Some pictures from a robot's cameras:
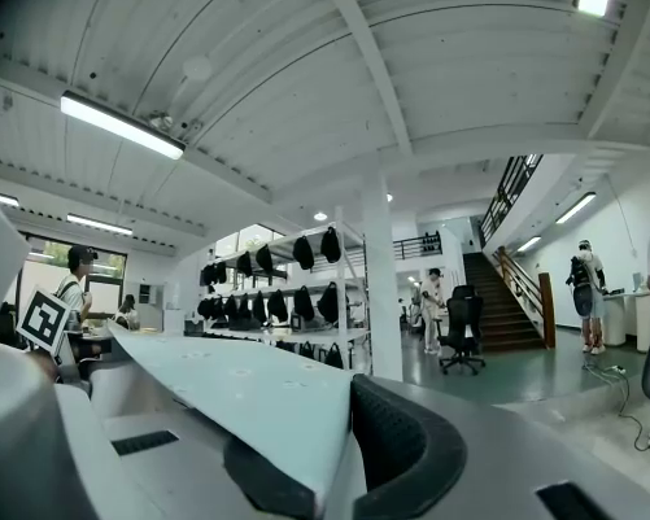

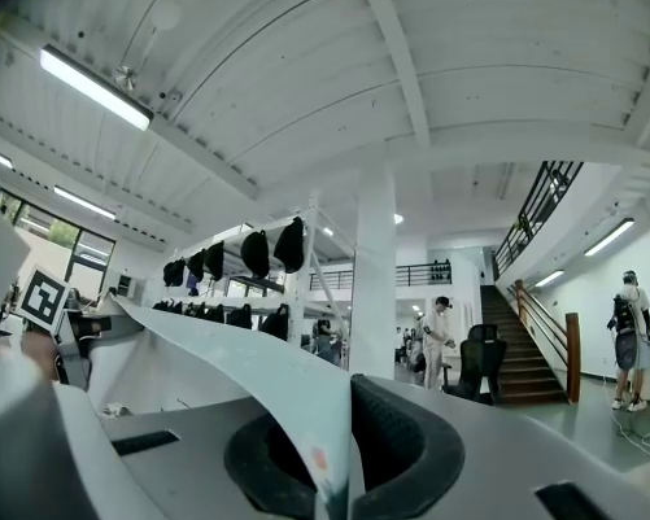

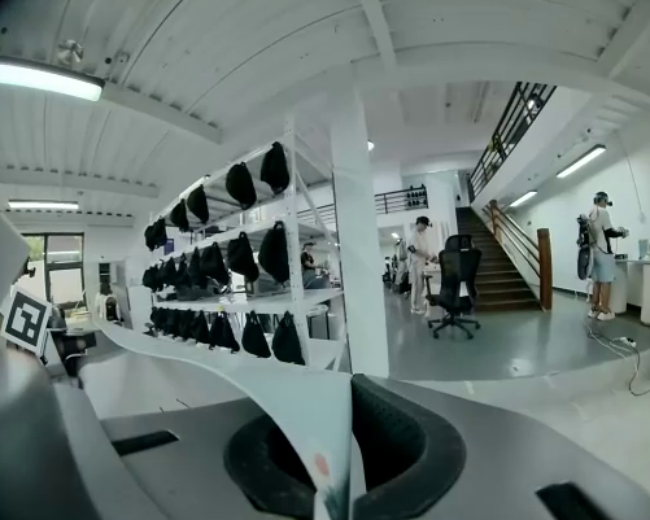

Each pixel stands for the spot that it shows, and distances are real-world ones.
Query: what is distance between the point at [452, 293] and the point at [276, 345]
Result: about 1.81 meters
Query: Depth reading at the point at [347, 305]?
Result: about 1.25 meters
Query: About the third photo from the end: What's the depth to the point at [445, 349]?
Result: about 2.71 meters
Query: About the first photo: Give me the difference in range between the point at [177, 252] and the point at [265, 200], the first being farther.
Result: about 1.88 meters
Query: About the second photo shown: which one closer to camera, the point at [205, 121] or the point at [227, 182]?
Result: the point at [205, 121]
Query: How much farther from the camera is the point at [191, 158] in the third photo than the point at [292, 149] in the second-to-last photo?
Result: 0.37 meters
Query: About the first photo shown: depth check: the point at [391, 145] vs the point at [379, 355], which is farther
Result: the point at [391, 145]
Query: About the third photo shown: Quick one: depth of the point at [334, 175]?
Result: about 1.31 meters
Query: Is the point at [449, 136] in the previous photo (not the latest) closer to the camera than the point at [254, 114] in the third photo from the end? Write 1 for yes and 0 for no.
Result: 1
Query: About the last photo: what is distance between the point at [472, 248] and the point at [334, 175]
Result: about 1.56 meters
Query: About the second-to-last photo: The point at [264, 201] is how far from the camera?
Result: about 2.18 meters
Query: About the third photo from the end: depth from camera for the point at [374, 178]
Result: about 1.92 meters
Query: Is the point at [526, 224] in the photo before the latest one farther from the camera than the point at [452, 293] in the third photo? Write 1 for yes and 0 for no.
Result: 1
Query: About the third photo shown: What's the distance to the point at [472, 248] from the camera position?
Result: about 1.68 meters
